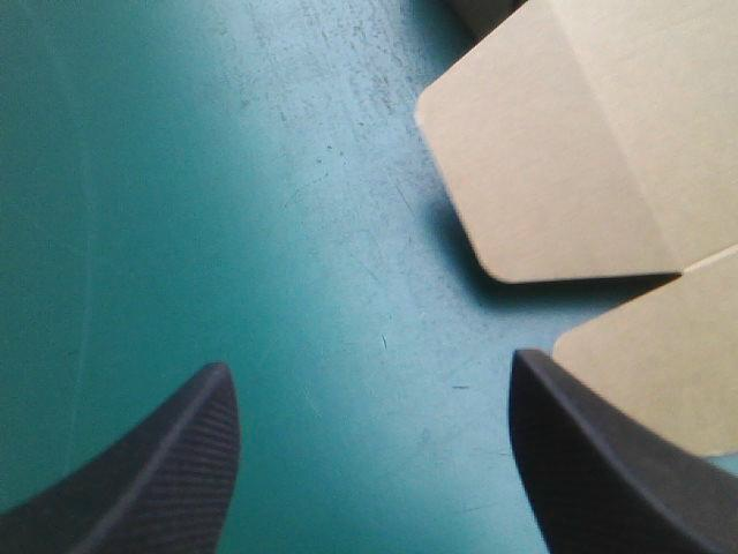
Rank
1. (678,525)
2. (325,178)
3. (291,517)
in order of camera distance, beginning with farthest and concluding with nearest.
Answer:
(325,178) → (291,517) → (678,525)

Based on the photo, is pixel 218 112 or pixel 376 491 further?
pixel 218 112

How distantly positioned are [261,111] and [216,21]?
0.103 m

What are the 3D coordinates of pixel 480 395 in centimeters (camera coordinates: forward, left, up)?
(32.4, -6.6, -8.3)

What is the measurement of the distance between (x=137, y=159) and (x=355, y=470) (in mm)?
265

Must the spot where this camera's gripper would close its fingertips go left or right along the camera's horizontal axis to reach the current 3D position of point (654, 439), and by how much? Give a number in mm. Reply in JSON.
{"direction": "right", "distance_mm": 39}

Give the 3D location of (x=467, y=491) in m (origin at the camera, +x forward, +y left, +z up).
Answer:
(0.305, -0.055, -0.129)

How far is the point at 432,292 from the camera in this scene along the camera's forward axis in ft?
1.158

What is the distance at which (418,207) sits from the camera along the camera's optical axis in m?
0.379

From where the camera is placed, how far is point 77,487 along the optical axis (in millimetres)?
75

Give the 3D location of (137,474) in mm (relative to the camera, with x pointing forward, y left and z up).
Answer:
(78, 31, -30)

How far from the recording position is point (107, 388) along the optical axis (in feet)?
1.131

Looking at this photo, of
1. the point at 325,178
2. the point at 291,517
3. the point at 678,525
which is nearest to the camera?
the point at 678,525

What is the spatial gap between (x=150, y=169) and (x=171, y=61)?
9.9 centimetres

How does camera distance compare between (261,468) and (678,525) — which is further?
(261,468)

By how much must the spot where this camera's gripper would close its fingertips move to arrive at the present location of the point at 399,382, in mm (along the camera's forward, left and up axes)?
(212, -19, -46)

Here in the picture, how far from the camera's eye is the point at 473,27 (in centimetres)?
43.8

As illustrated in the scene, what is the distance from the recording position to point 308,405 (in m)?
0.330

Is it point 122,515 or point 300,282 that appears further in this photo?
point 300,282

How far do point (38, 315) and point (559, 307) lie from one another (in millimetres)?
326

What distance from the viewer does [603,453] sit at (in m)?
0.078

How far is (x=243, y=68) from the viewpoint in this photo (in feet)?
1.455

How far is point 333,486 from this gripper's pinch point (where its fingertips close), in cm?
21.5

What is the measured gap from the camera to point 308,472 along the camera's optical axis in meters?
0.315

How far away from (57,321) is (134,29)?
9.78 inches

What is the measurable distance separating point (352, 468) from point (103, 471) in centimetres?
25.3

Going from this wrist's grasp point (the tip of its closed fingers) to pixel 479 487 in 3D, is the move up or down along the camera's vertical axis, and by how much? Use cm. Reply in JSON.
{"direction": "down", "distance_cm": 9.5}
